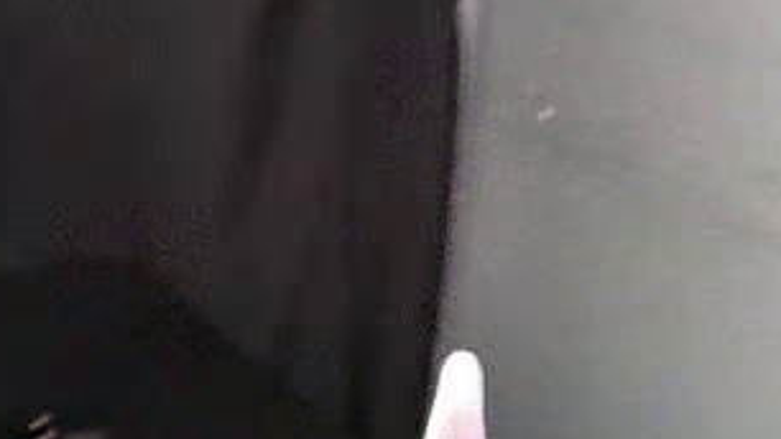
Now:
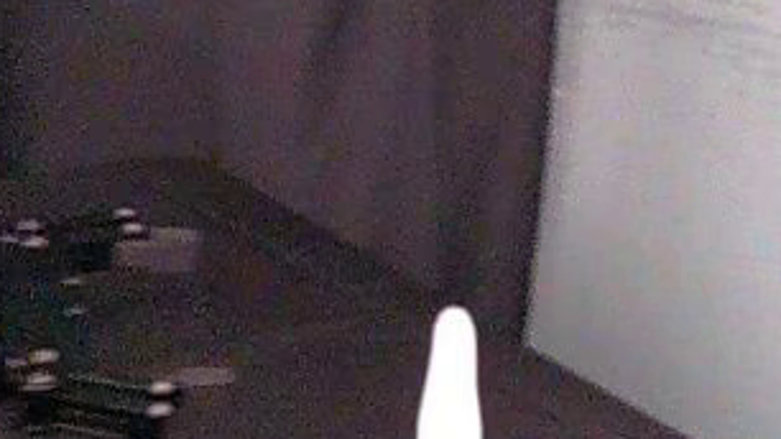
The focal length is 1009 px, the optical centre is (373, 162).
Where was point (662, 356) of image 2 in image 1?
out of view
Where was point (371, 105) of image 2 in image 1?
[285, 210]
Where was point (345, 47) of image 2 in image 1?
[261, 159]
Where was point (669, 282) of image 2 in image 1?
[554, 378]
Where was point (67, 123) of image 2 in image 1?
out of view
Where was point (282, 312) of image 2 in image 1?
out of view
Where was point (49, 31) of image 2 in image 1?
out of view
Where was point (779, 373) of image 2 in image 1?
out of view
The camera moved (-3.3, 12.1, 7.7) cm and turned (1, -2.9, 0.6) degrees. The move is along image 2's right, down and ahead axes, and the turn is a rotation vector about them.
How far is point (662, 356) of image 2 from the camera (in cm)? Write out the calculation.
Same point in image 1: out of view, so can't triangulate
Depth by eye ≈ 91.1 cm
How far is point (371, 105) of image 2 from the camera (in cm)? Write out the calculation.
Same point in image 1: (285, 210)
Lens distortion: small
With the camera's turn undone = (285, 210) rotated by (-1, 2.9, -0.6) degrees = (337, 228)
Parallax in y = 228 − 105 = 123 px
Pixels from centre = 228 − 162 = 66 px
Depth = (focal length × move down − pixels from centre × move ahead) ÷ parallax = (1009 × 12.1 − 66 × 7.7) ÷ 123 = (12208.9 − 508.2) ÷ 123 = 11700.7 ÷ 123 = 95.1 cm
